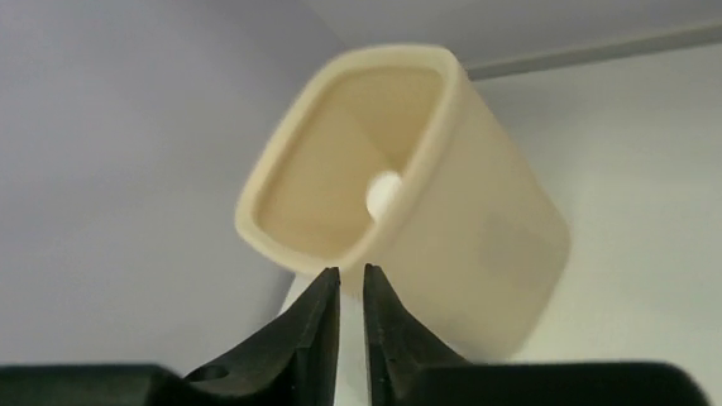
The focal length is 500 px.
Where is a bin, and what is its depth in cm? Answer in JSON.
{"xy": [468, 249], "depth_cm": 39.0}
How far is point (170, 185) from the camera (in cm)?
68.9
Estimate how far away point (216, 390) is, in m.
0.064
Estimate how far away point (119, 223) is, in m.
0.647
